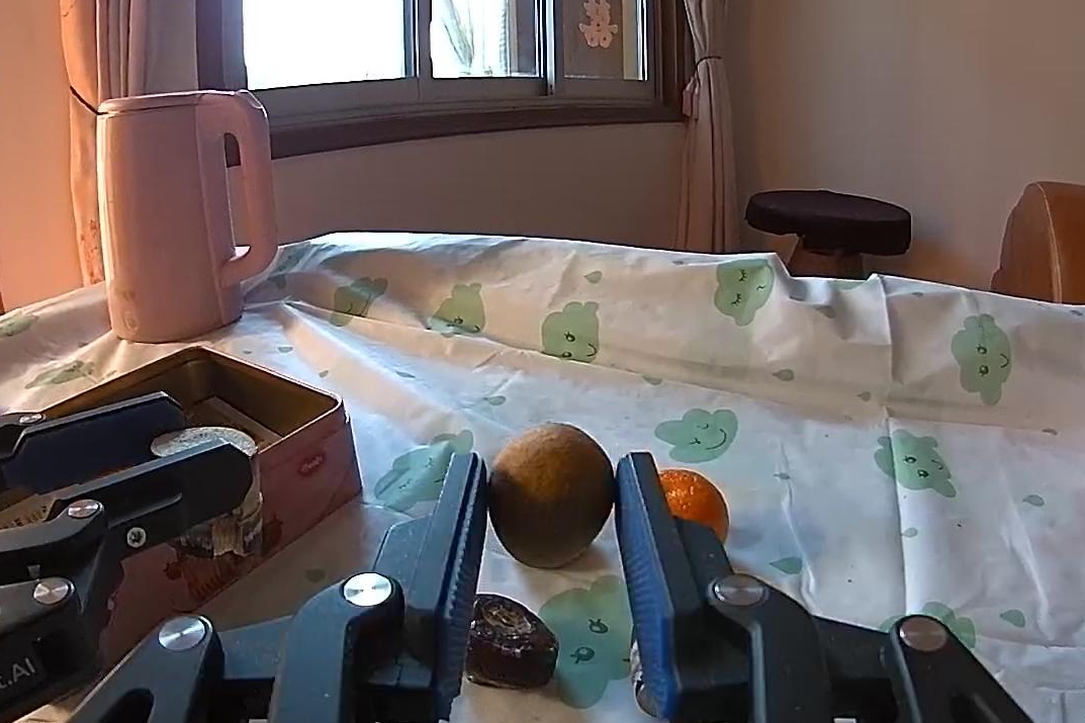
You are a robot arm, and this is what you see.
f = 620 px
Sweeping your eyes across the image from right to left, which do you reach first, the brownish-green round fruit at column 551, row 490 or the pink jug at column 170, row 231?
A: the brownish-green round fruit
B: the pink jug
A

In the camera image, is it false that the brownish-green round fruit at column 551, row 490 isn't on the pink jug's right?
A: yes
B: no
A

A laser rangefinder at the camera fires one pulse that strikes both the brownish-green round fruit at column 551, row 490 and the pink jug. Does the reflection off the brownish-green round fruit at column 551, row 490 come back later?
A: yes
B: no
B

Which wording, closer to or farther from, turns 'the brownish-green round fruit at column 551, row 490 is ___ the lens than the pink jug' into a correct statement?
A: farther from
B: closer to
B

